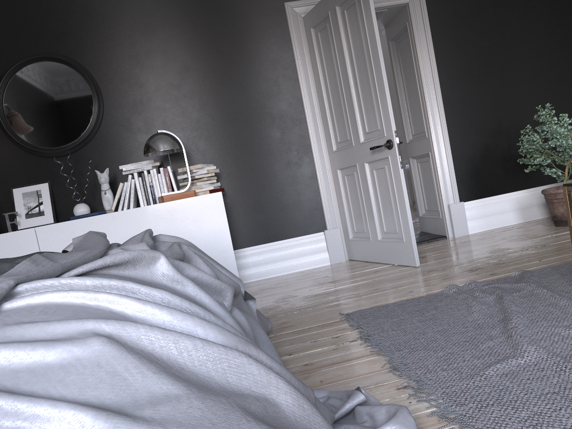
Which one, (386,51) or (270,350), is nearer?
(270,350)

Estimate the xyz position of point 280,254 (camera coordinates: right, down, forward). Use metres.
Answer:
(-0.05, 0.29, 4.77)

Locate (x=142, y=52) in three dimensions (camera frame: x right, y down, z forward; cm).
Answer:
(-132, -158, 453)

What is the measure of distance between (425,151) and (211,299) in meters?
4.04

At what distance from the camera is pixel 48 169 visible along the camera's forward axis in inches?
176

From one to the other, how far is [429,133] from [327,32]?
1.45 m

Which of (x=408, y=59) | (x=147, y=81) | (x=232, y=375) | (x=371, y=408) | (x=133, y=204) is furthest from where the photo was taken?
(x=408, y=59)

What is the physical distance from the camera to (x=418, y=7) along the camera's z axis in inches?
192

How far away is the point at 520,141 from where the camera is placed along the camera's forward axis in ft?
15.1

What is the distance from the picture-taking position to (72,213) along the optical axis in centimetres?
451

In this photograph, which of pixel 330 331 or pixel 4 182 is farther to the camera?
pixel 4 182

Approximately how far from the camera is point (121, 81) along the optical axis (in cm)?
452

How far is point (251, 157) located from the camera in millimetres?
4712

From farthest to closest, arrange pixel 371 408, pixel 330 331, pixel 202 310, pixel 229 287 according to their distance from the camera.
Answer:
pixel 330 331
pixel 229 287
pixel 371 408
pixel 202 310

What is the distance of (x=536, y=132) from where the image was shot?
511 cm

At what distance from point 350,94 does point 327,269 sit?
5.19 ft

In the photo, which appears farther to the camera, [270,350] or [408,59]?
[408,59]

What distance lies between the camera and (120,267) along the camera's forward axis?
60.4 inches

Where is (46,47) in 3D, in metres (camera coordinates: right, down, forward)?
(-2.14, -1.58, 4.42)

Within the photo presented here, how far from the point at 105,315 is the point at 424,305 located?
213cm

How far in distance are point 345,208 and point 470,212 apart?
1.33 m

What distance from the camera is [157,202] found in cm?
429

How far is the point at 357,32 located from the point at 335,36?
31 cm
